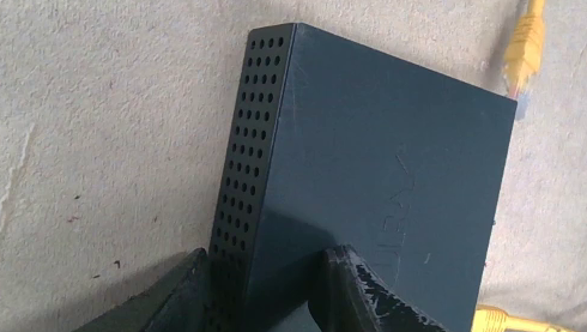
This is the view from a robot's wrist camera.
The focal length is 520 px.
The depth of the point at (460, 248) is 18 centimeters.
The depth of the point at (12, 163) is 12 centimeters.
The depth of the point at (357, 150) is 15 centimeters.
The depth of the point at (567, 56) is 24 centimeters.
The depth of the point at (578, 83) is 25 centimeters.
